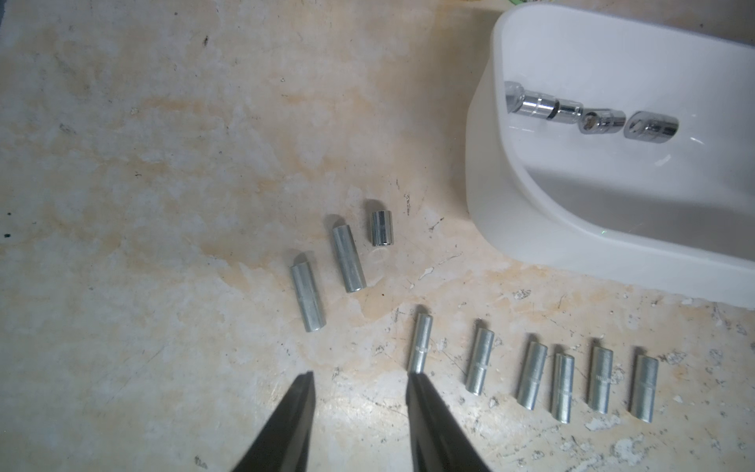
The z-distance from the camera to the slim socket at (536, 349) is 20.9 cm.
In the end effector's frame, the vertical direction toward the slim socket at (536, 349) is down.
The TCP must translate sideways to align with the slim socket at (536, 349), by 13.3 cm to the right.
